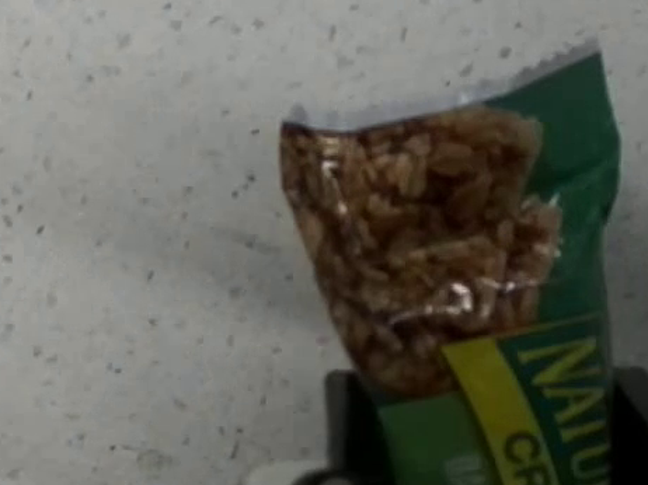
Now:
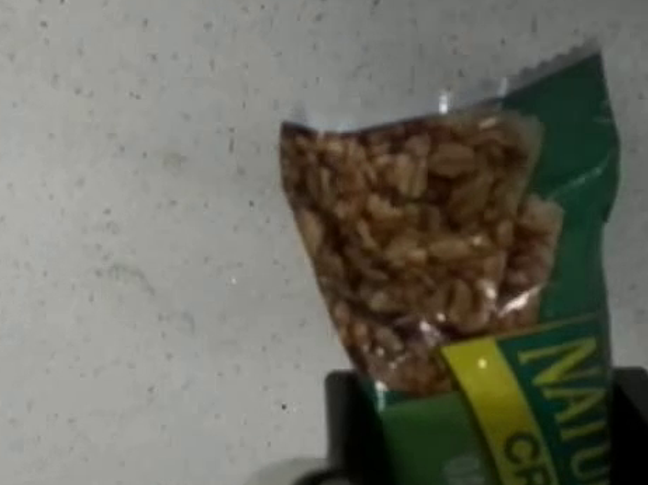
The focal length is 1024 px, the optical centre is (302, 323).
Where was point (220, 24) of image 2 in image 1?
[253, 294]
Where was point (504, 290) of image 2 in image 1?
moved
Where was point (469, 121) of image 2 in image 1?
moved
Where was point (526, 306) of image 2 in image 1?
moved
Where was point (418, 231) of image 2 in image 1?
moved
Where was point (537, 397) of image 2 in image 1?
moved
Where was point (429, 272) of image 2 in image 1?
moved
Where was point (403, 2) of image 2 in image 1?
hidden
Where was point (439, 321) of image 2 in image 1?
moved
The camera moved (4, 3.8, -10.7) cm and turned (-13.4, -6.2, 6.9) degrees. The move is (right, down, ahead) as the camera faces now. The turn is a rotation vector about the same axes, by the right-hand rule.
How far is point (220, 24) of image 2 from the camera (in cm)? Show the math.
Match in image 1: (253, 294)
Lens distortion: small
With the camera's turn undone = (253, 294) rotated by (13.4, 6.2, -6.9) degrees = (346, 48)
Disparity in x = 346 - 220 = 126 px
Pixels from centre = 346 - 302 = 44 px
Depth = (focal length · move right - pixels from centre · move ahead) / disparity = (1024 · 4 - 44 · (-10.7)) / 126 = (4096 - (-470.8)) / 126 = 4566.8 / 126 = 36.2 cm
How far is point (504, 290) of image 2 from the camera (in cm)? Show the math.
Match in image 1: it moved, so can't triangulate
Estimated depth ≈ 14.8 cm
